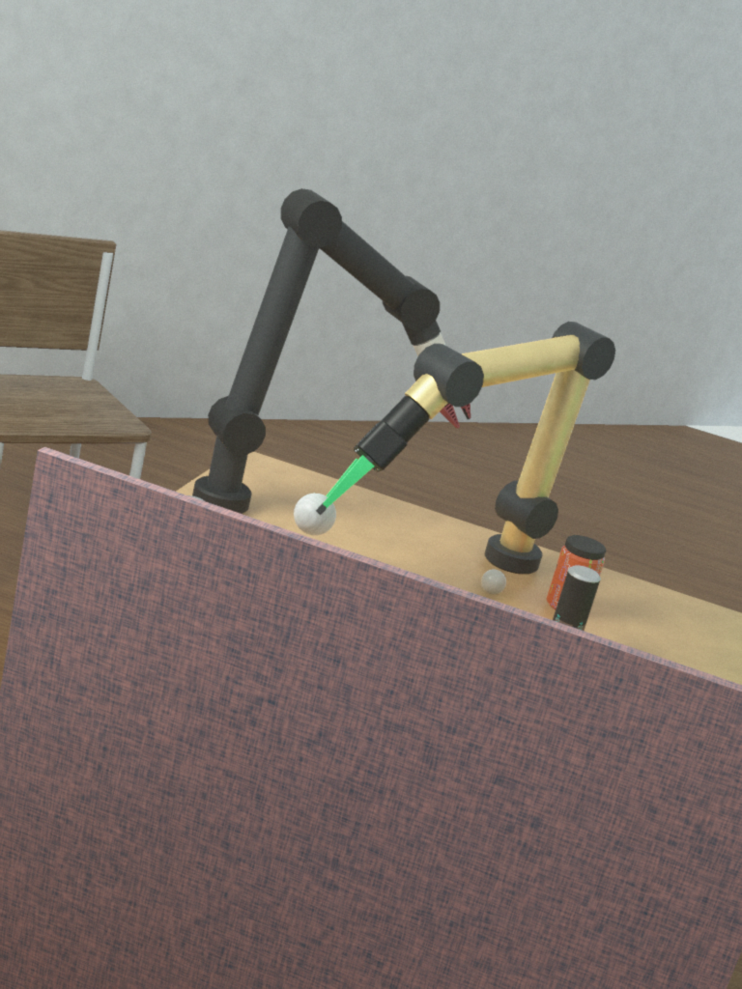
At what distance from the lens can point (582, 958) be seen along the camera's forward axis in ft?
6.14

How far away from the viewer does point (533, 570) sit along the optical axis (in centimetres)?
246.8

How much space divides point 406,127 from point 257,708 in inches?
141.75

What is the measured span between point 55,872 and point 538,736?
31.55 inches

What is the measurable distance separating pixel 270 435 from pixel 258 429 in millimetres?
2799

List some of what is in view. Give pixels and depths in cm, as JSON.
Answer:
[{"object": "ball", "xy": [311, 517], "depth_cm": 213.4}]

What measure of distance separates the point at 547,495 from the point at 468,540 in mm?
194

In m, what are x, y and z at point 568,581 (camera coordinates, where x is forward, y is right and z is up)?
(2.168, 0.311, -0.138)

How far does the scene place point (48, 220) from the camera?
4.50 m

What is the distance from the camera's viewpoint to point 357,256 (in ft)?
7.66

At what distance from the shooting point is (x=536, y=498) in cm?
242.2

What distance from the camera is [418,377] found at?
2.19 meters

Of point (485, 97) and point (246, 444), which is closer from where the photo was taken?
point (246, 444)

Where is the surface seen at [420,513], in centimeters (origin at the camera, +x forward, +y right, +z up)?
(262.5, 9.5, -3.6)

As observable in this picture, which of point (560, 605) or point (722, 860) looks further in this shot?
point (560, 605)

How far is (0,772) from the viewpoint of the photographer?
206.9 cm

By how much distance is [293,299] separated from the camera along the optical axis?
2296 millimetres

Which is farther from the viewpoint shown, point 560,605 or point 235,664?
point 560,605
